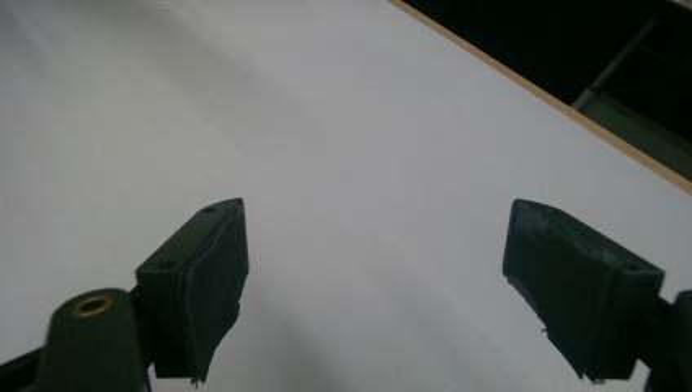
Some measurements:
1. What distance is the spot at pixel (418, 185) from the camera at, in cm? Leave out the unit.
22.2
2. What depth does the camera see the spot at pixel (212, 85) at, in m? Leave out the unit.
0.231
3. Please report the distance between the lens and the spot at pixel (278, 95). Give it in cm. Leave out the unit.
24.4
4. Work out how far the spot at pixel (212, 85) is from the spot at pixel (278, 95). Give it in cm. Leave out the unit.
4.2
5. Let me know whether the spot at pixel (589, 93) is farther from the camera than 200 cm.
no
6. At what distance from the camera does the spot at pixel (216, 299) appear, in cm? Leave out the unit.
6.3
